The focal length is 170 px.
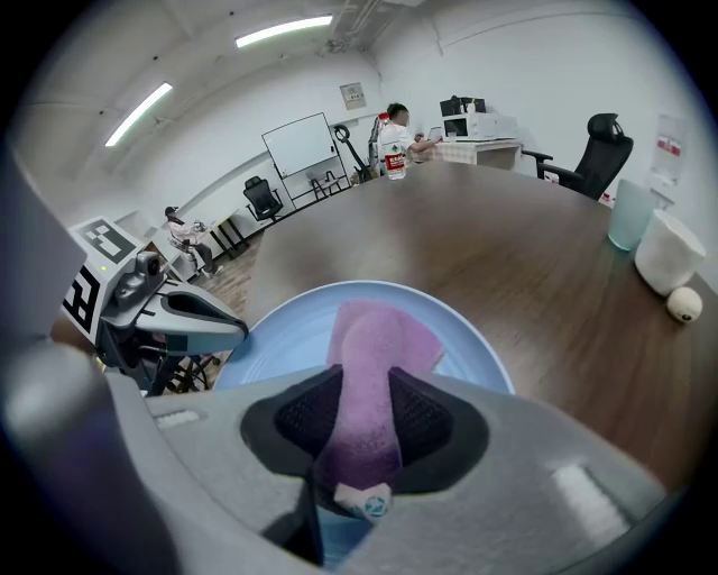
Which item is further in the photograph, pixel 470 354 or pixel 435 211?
pixel 435 211

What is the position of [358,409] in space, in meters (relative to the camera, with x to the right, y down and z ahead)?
(-0.002, 0.076, 0.089)

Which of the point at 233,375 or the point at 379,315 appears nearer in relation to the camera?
the point at 379,315

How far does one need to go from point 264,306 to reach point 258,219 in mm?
3342

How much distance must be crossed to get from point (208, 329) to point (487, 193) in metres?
0.524

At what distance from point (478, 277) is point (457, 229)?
0.110 m

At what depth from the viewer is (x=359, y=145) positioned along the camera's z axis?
120.61 inches

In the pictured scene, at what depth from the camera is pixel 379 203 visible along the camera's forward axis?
41.2 centimetres

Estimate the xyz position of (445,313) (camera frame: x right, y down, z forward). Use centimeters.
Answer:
(6.4, 2.3, 11.9)

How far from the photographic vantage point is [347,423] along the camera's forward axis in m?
0.087

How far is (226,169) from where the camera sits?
2.474m

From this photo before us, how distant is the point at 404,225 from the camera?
29.6 cm

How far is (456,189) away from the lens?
35.7 cm

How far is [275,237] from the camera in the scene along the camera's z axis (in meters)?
0.483

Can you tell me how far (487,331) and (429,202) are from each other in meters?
0.306

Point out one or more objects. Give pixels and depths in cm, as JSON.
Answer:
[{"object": "cloth", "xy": [376, 336], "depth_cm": 11.0}]

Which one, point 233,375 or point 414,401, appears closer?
point 414,401

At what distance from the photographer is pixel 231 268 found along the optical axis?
2.666 meters
